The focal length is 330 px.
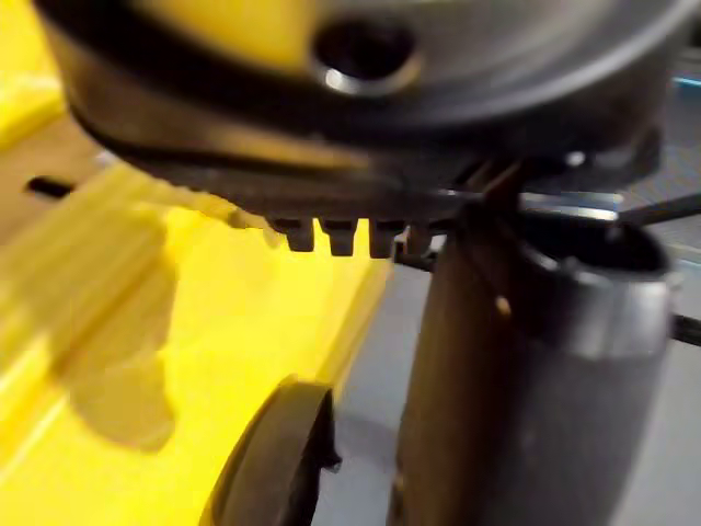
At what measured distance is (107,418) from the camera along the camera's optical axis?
89 millimetres

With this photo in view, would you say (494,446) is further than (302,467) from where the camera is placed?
No

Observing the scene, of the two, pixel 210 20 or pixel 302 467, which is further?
pixel 302 467

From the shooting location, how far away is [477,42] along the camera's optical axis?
0.039 meters

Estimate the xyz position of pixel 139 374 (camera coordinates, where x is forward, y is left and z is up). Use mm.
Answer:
(97, 66, -27)

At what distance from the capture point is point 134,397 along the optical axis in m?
0.096

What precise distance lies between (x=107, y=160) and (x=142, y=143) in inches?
2.86

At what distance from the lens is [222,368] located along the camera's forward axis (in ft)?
0.428

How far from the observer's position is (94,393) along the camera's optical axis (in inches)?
3.37

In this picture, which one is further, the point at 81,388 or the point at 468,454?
the point at 81,388

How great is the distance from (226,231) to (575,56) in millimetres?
118

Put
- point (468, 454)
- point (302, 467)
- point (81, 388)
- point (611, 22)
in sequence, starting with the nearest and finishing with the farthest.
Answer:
point (611, 22) < point (468, 454) < point (81, 388) < point (302, 467)

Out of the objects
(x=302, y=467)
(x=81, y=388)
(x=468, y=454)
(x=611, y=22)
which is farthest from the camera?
(x=302, y=467)

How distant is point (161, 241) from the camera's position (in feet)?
0.324

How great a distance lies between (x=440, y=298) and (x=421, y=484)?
42mm

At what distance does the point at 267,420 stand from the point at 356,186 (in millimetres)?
122

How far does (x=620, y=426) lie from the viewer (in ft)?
0.154

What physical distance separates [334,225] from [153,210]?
54 millimetres

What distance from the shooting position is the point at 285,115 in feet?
0.143

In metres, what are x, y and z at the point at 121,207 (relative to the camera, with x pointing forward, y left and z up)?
(0.094, 0.070, 0.022)

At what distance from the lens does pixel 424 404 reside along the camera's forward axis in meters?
0.071

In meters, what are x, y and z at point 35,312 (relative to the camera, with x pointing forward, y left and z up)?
(0.075, 0.076, -0.007)
